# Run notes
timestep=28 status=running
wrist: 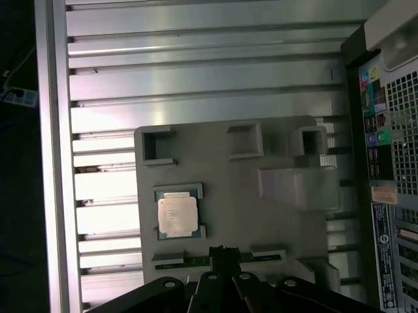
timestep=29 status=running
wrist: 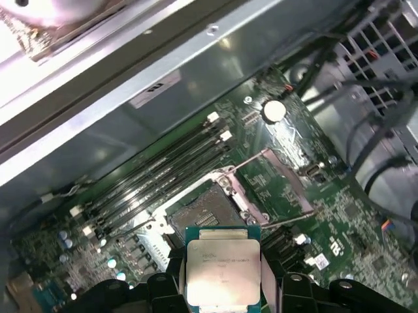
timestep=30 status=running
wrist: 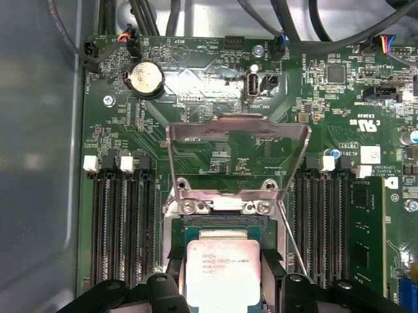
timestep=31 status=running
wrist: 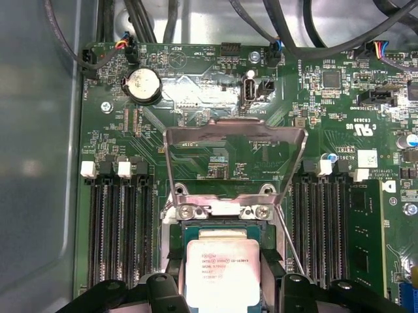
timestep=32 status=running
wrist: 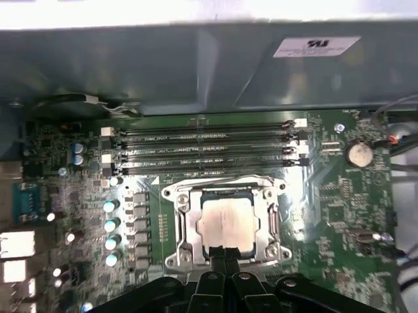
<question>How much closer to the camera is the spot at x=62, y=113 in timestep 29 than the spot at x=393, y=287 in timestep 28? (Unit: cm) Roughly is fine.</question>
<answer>19</answer>
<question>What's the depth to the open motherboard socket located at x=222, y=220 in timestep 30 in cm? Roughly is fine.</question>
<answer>16</answer>
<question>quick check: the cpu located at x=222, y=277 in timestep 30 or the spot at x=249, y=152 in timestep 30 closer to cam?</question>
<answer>cpu located at x=222, y=277 in timestep 30</answer>
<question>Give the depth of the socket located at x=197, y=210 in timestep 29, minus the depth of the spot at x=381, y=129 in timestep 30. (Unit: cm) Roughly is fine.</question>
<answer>7</answer>
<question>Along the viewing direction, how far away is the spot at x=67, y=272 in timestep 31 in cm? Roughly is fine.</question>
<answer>15</answer>
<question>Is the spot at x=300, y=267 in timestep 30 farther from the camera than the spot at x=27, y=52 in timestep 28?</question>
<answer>no</answer>
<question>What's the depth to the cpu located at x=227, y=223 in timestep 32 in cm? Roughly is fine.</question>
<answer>21</answer>
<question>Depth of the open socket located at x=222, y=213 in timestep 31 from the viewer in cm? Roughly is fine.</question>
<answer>16</answer>
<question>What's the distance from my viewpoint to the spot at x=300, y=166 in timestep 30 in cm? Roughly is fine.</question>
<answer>16</answer>
